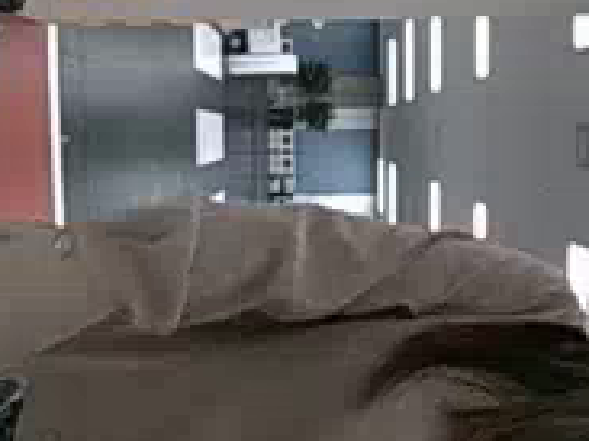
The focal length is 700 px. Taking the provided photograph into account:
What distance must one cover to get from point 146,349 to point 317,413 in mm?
155

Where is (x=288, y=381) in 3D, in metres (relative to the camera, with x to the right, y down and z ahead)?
(-0.005, 0.128, 0.560)

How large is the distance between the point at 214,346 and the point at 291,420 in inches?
3.58

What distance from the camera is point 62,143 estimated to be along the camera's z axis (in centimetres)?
317.6

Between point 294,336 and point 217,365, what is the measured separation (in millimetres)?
67

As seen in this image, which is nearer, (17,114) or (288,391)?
(288,391)

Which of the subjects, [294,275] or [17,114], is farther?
[17,114]

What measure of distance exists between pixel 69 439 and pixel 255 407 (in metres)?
0.155

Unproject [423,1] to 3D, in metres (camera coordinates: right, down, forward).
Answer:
(0.451, -0.769, 2.410)

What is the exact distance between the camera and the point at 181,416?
0.562 metres

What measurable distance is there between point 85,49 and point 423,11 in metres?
1.744

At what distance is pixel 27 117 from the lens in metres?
2.774

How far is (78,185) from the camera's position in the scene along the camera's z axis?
3.397 m

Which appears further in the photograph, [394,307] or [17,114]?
[17,114]

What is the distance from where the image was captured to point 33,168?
282.4cm

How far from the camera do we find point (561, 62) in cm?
436.1

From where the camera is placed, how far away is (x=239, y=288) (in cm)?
51.6

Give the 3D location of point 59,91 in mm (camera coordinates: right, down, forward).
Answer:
(-1064, -585, 3152)

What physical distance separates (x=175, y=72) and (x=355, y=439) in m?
5.348

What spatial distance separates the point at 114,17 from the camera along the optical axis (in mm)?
2666

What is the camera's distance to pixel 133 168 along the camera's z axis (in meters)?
4.373
